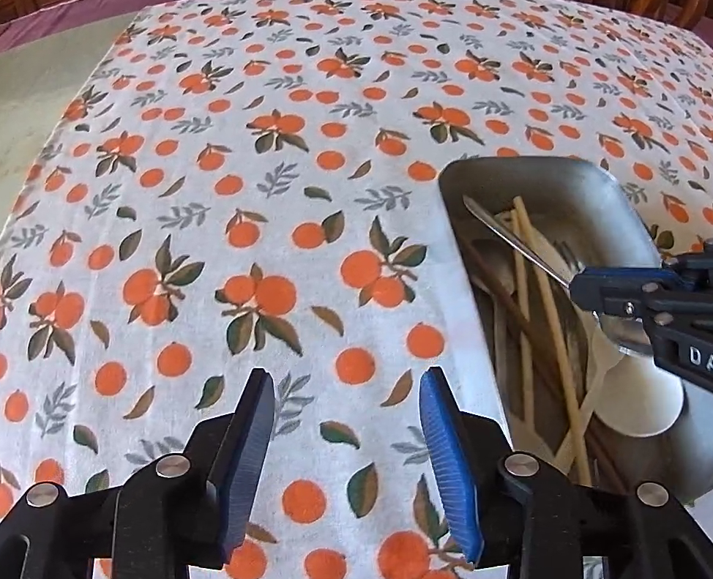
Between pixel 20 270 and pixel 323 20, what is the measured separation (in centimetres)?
42.8

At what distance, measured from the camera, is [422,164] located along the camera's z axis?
0.323 meters

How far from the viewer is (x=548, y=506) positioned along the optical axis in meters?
0.067

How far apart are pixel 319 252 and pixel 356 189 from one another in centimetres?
6.0

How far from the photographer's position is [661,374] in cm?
20.1

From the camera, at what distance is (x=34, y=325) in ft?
0.799

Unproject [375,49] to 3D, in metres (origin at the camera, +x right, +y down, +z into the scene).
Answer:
(0.021, -0.251, 0.425)

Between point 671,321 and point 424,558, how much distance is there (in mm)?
148

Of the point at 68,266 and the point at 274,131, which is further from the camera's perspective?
the point at 274,131

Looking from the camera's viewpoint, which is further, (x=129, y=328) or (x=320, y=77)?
(x=320, y=77)

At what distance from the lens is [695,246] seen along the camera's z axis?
286 millimetres

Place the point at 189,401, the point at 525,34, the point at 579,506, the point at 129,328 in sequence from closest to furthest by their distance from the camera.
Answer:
the point at 579,506
the point at 189,401
the point at 129,328
the point at 525,34

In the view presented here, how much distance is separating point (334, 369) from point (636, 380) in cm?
16.5

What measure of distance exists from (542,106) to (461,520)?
40.0 centimetres

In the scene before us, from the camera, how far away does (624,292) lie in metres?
0.168

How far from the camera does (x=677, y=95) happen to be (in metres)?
0.420

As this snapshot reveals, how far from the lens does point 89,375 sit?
22.7cm

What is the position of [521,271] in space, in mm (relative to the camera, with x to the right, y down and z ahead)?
(95, -9, 247)

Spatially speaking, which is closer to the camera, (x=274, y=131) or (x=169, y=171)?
(x=169, y=171)

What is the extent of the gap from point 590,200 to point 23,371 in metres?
0.386

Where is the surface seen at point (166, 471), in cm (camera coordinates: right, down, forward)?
(-3.6, 3.5, 7.6)

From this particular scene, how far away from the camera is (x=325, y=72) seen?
39.7cm

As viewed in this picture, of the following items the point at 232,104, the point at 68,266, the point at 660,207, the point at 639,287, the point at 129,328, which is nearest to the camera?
the point at 639,287
